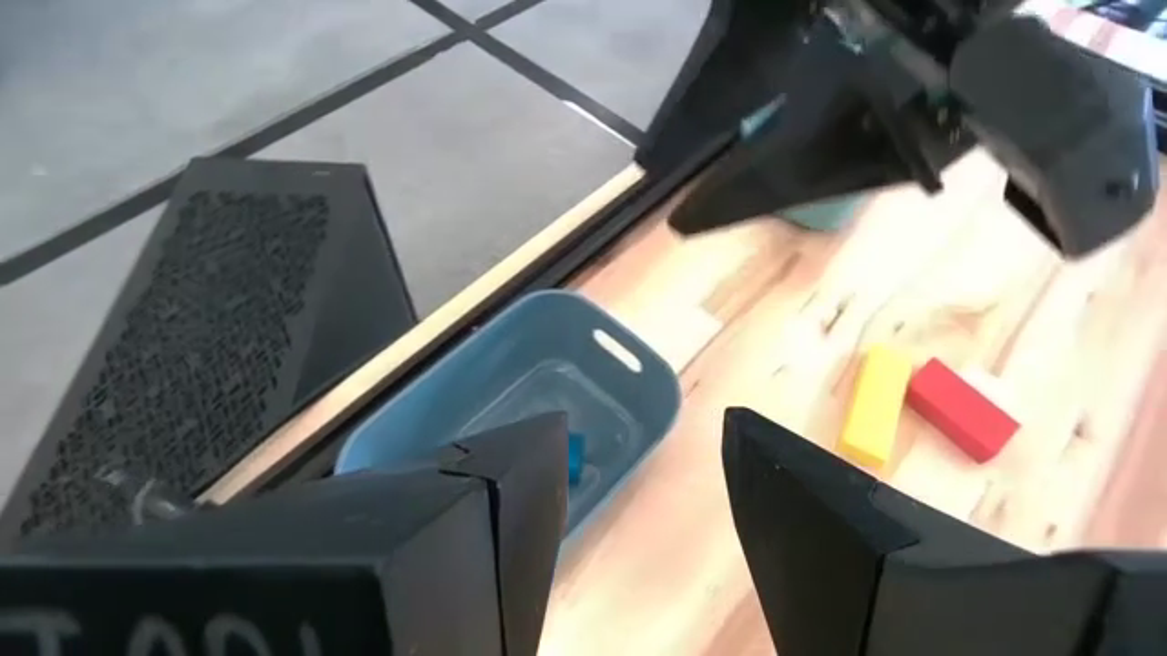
Question: Please check if the red block's width goes beyond 7 cm. Return a boolean.
Answer: False

Question: Where along the depth axis is the yellow bar at 881,383, counting from the camera? In cm, please.
Answer: ~35 cm

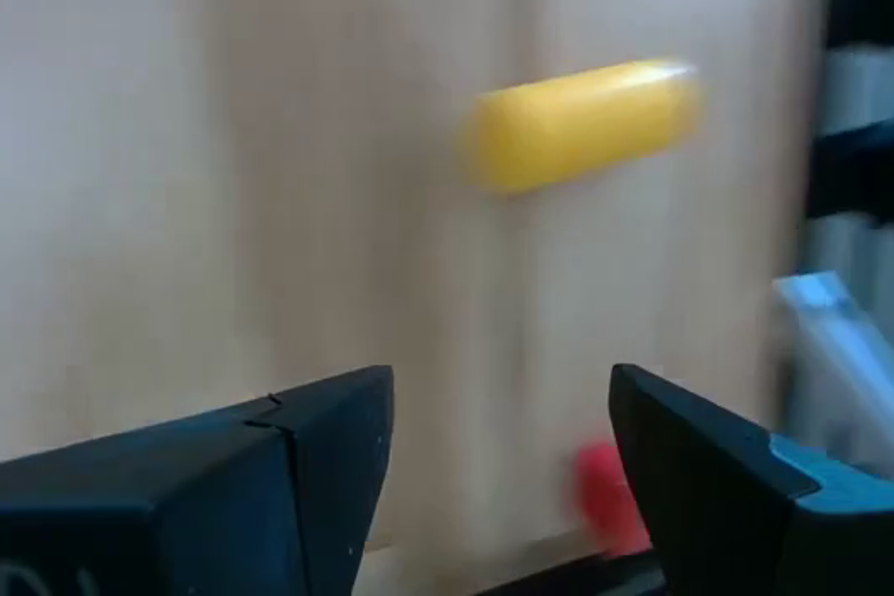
Question: Please check if the yellow block's width goes beyond 7.1 cm. Return a boolean.
Answer: False

Question: Where along the depth axis is the yellow block, counting from the camera? In cm, please.
Answer: ~16 cm

